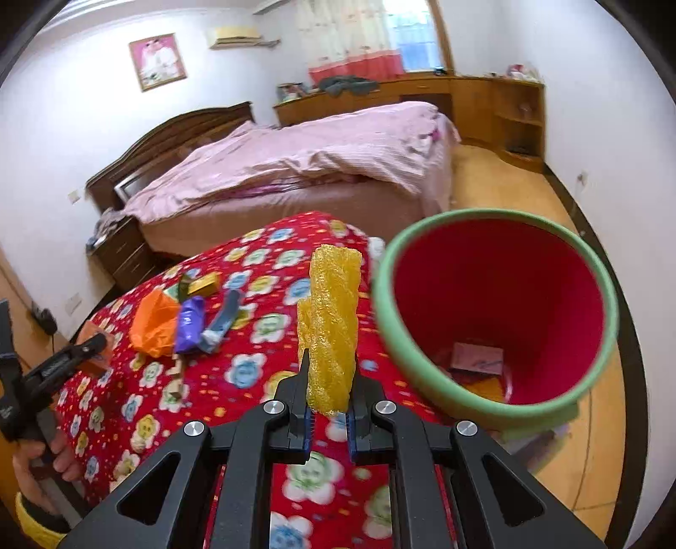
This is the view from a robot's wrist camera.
Which is closest to the camera between the flat pinkish box seen at <476, 358> and the small yellow box seen at <205, 284>? Answer: The small yellow box
What's the camera depth reading for the point at <291, 335>? Answer: 0.232 meters
Does the point at <298, 76> fall at a range of less than 2 meters from the camera? Answer: No
How far from the point at <482, 122> is the flat pinkish box seen at <476, 358>? Answer: 2.691 meters
